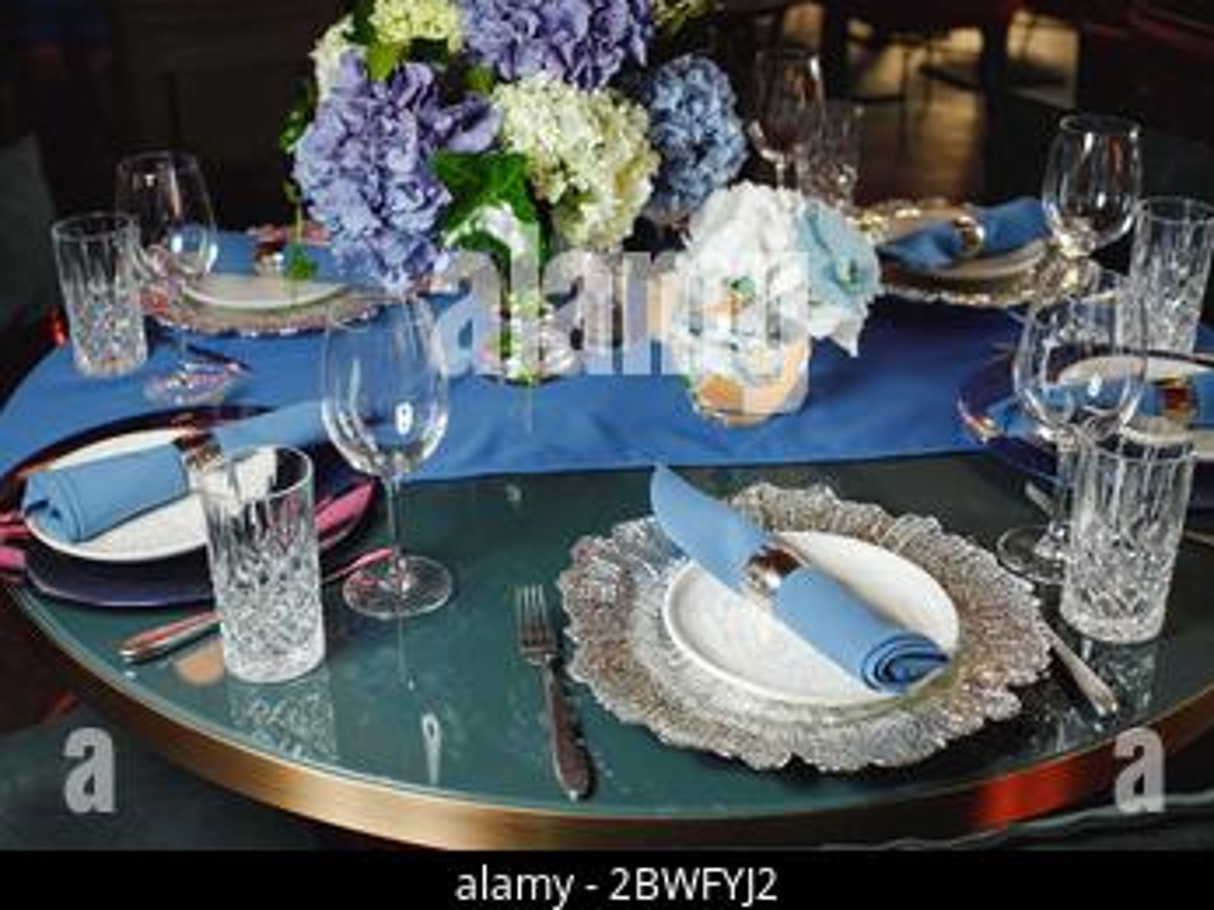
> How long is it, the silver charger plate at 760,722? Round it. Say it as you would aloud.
one foot
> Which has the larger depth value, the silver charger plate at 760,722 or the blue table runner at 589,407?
the blue table runner
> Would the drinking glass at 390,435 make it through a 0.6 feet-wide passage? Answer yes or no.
yes
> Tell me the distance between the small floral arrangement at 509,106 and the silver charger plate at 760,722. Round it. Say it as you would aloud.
two feet
